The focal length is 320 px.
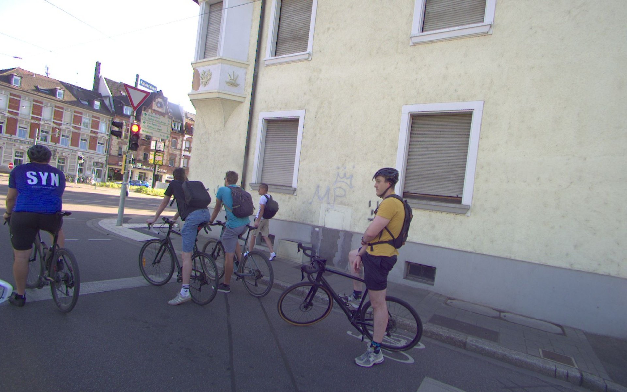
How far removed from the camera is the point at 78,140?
50.7 metres

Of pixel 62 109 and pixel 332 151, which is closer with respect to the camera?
pixel 332 151

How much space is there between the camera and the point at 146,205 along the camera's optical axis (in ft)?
64.9

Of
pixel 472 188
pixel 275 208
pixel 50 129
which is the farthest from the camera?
pixel 50 129

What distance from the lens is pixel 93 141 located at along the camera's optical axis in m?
52.4

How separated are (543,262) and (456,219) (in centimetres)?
153

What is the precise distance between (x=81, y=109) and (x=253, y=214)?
58.9m

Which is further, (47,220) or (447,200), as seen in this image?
(447,200)

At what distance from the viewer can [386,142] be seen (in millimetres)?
6942

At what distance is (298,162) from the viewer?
813cm

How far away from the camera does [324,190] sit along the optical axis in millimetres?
7715

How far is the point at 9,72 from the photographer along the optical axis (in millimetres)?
45812

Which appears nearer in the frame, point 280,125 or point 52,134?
point 280,125

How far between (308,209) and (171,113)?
68014mm

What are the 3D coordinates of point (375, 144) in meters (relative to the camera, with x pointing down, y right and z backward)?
(-1.28, 1.34, -7.10)

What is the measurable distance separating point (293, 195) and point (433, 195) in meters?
3.38

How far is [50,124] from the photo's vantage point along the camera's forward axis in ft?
155

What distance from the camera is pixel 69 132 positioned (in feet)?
163

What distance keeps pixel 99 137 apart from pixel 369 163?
195 ft

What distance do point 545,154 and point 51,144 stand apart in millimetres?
60833

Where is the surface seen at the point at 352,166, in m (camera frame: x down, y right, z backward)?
(-0.85, 0.87, -7.38)

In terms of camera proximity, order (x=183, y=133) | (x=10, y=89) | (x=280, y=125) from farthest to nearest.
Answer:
(x=183, y=133) > (x=10, y=89) > (x=280, y=125)

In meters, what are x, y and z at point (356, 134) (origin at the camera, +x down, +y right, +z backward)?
(-1.54, 0.96, -7.35)
